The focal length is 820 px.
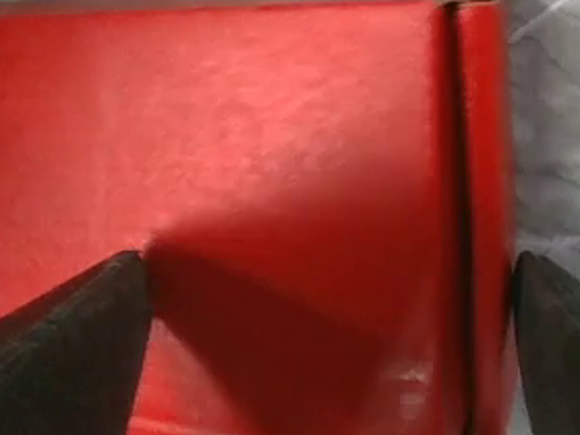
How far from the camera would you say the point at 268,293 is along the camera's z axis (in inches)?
5.62

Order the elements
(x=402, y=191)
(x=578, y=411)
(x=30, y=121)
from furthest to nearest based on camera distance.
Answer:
(x=30, y=121), (x=402, y=191), (x=578, y=411)

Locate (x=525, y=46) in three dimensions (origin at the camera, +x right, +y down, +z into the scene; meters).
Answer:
(0.042, -0.030, 0.140)

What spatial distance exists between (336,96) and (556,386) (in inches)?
2.13

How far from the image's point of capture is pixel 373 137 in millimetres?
125

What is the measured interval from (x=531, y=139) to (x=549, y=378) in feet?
0.153

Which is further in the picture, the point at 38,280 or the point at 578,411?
the point at 38,280

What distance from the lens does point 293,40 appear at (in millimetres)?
127

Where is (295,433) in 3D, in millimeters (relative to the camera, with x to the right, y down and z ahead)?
(1, 39, 149)

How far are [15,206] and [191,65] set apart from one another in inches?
2.05

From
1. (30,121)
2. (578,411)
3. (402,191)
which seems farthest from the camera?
(30,121)

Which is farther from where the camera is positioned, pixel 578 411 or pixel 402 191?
pixel 402 191

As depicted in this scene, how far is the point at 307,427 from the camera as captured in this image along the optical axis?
148 millimetres

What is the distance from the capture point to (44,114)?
0.154 meters

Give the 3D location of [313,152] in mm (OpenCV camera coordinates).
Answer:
(4, -11, 130)

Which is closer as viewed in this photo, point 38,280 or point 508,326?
point 508,326

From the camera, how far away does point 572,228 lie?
15.0 cm

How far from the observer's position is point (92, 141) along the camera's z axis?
150 millimetres

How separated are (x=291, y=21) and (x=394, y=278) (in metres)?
0.044

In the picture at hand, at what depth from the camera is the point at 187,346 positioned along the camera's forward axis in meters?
0.155

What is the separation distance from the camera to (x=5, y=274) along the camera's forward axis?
0.563 feet

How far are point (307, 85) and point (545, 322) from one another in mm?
52

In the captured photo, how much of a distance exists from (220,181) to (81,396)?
4.2 cm
